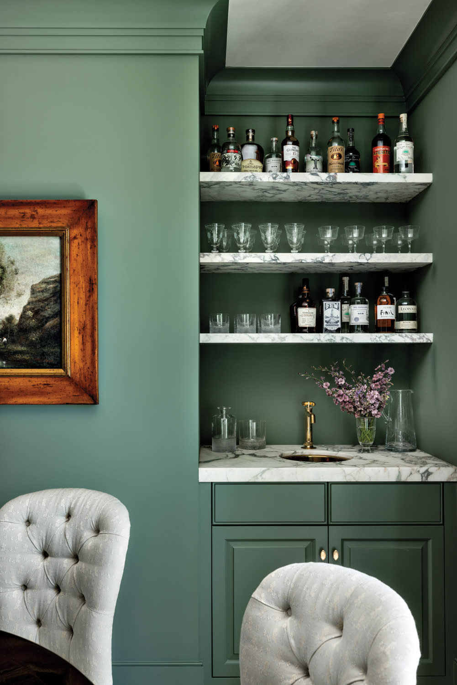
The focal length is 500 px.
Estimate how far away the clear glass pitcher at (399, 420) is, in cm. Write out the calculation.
Endpoints: (396, 389), (401, 451)
True size ≈ 29.2 cm
Size in the image = √((401 - 396)² + (451 - 389)²) = 62 px
Depth = focal length × true size / size in the image = 500 × 29.2 / 62 = 235.5 cm
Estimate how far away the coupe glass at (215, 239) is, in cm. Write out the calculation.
Endpoints: (214, 222), (214, 252)
True size ≈ 13.5 cm
Size in the image = 252 - 222 = 30 px
Depth = focal length × true size / size in the image = 500 × 13.5 / 30 = 225.0 cm
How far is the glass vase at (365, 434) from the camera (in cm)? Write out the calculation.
Endpoints: (365, 416), (365, 452)
True size ≈ 16.6 cm
Size in the image = 452 - 416 = 36 px
Depth = focal length × true size / size in the image = 500 × 16.6 / 36 = 230.6 cm
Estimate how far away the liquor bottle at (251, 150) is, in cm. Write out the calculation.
Endpoints: (252, 129), (252, 172)
True size ≈ 20.7 cm
Size in the image = 172 - 129 = 43 px
Depth = focal length × true size / size in the image = 500 × 20.7 / 43 = 240.7 cm
